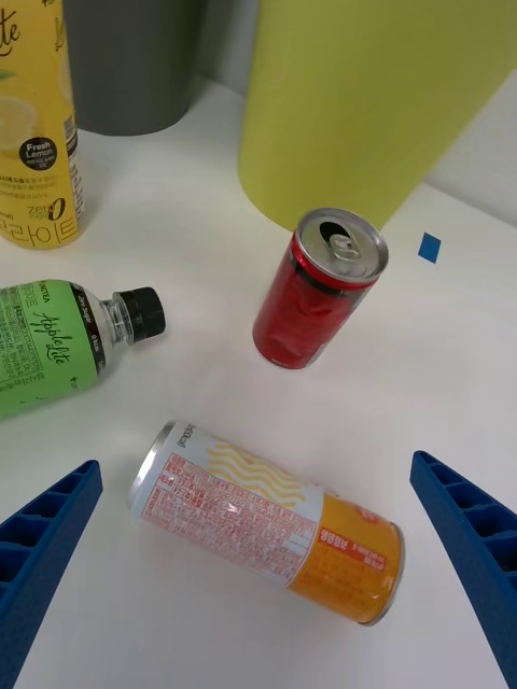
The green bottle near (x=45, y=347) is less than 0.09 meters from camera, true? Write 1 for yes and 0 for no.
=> 0
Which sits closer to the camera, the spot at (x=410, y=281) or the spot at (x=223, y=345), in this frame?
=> the spot at (x=223, y=345)
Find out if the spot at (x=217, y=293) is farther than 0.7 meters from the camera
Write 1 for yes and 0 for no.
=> 0
